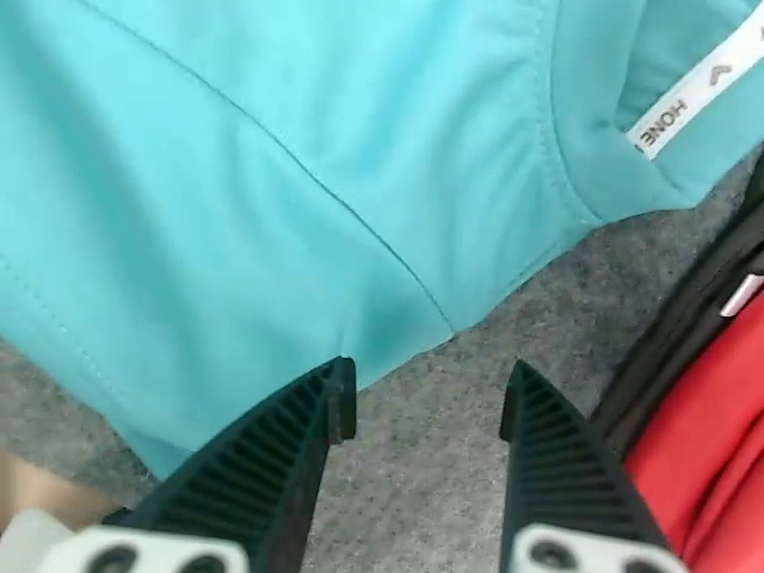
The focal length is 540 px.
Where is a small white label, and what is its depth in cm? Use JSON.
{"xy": [741, 50], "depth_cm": 15.6}
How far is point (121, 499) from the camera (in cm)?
15.9
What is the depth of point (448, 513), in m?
0.188
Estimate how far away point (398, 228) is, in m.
0.154
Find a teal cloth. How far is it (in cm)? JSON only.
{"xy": [253, 190], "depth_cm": 14.3}
